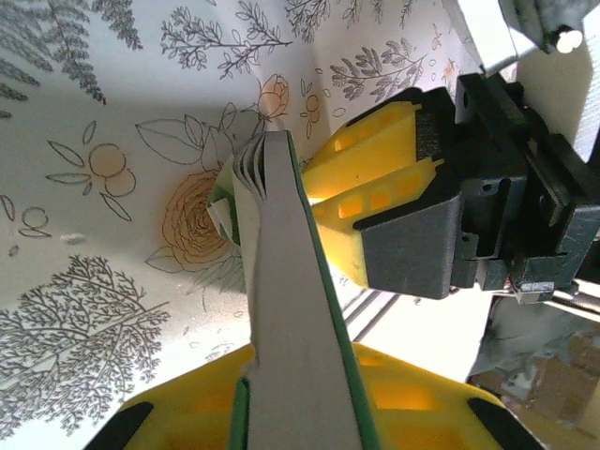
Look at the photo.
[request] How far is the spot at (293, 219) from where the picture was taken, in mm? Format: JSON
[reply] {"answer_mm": 96}
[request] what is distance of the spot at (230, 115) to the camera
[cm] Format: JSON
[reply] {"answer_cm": 13.8}
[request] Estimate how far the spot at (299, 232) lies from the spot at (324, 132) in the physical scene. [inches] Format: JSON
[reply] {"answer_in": 4.2}
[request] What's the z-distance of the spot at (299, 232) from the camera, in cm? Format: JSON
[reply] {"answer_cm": 9.2}
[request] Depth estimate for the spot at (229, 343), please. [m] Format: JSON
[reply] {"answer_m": 0.174}
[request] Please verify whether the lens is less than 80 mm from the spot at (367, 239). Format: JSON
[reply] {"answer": false}
